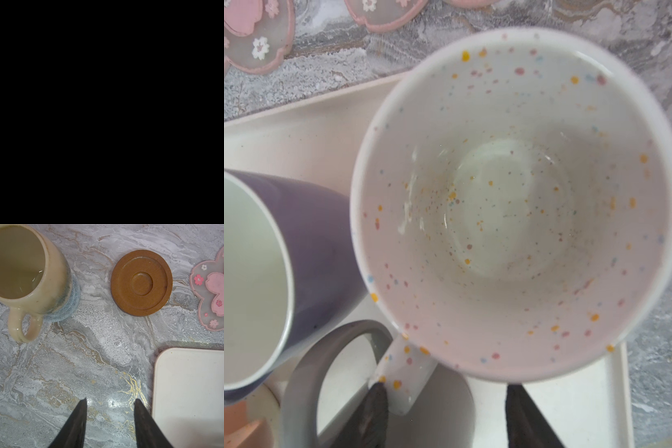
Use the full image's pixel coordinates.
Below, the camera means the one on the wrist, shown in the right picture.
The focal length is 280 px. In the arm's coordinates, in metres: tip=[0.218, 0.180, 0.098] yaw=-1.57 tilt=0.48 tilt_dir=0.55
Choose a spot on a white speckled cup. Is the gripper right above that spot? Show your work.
White speckled cup: at (517, 203)
Spot straight below the gripper: (476, 314)
Offset right in the picture ≈ 0.024 m
Offset up in the picture ≈ 0.065 m
Picture right, in the arm's axes = (cos(yaw), sin(yaw)) = (cos(-1.57), sin(-1.57)) = (0.001, -1.000)
Picture up, in the arm's axes = (-sin(yaw), cos(yaw)) = (1.000, 0.001)
Move = offset right * picture right + offset up * picture up = 0.024 * (0.001, -1.000) + 0.065 * (1.000, 0.001) = (0.065, -0.024) m
New position = tip + move = (0.218, 0.180) + (0.065, -0.024) = (0.283, 0.156) m
Length of the move = sqrt(0.065^2 + (-0.024)^2) = 0.069 m
Lined up (within 0.02 m)? 0.069 >= 0.02, so no
